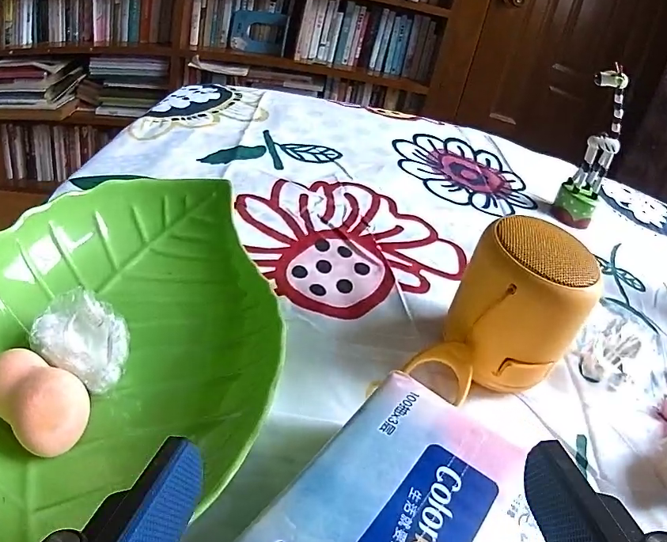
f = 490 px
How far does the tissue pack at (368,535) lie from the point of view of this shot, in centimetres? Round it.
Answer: 13
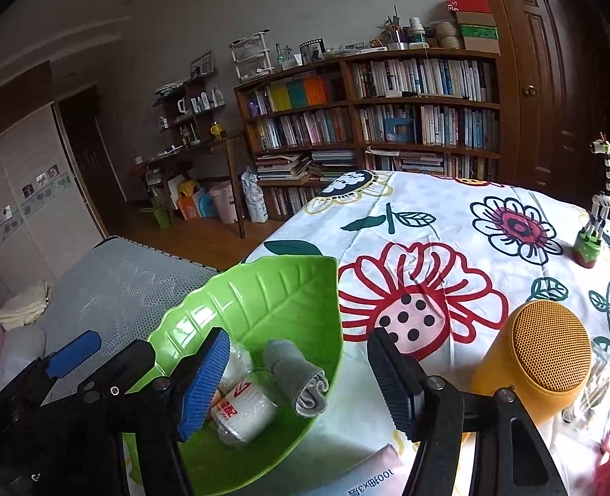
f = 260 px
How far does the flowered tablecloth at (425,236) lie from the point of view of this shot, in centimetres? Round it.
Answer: 30
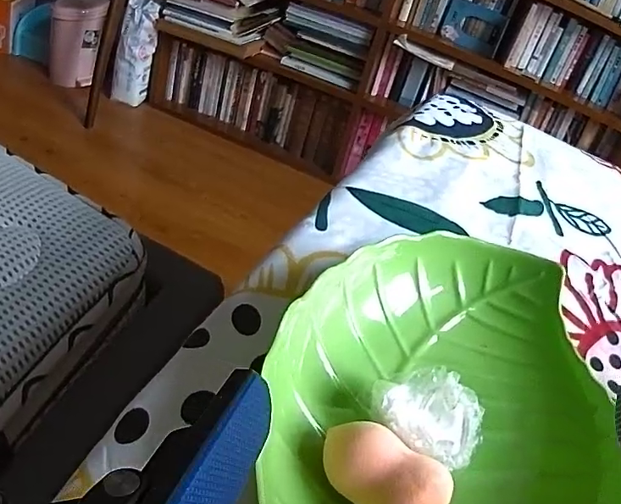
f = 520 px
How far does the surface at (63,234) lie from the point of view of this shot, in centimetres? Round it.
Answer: 73
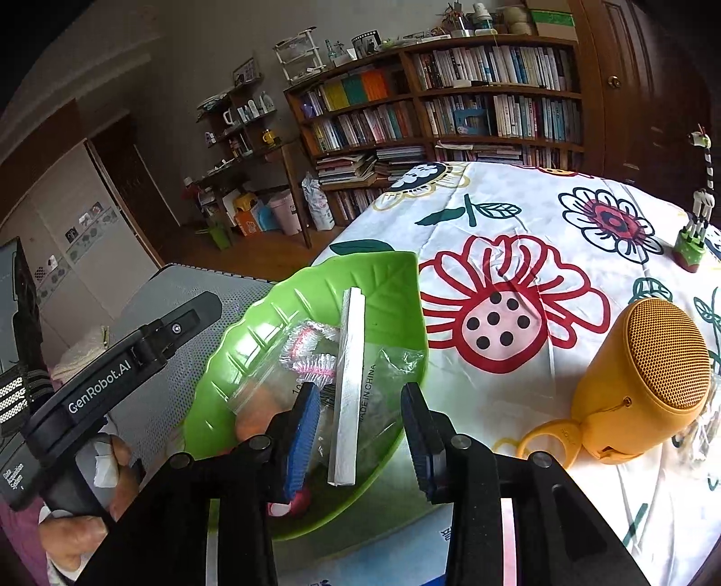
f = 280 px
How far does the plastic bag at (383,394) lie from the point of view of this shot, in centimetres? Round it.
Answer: 15
